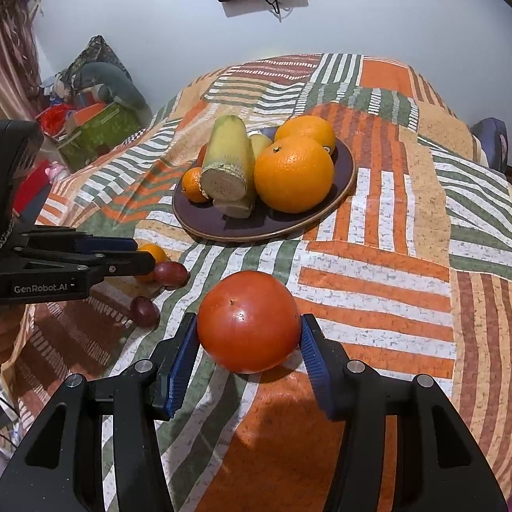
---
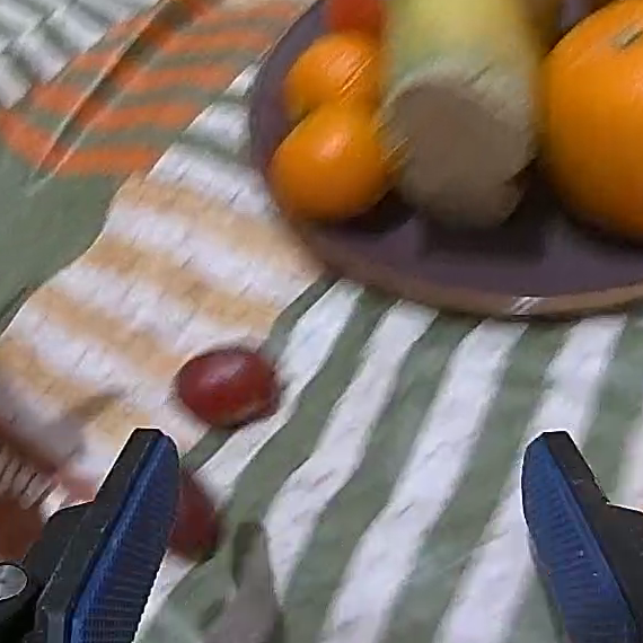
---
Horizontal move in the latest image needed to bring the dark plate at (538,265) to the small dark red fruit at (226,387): left.
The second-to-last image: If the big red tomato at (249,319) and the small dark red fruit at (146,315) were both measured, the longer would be the big red tomato.
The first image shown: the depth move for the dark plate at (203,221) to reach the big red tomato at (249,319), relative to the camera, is closer
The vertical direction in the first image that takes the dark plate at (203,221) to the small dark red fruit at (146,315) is down.
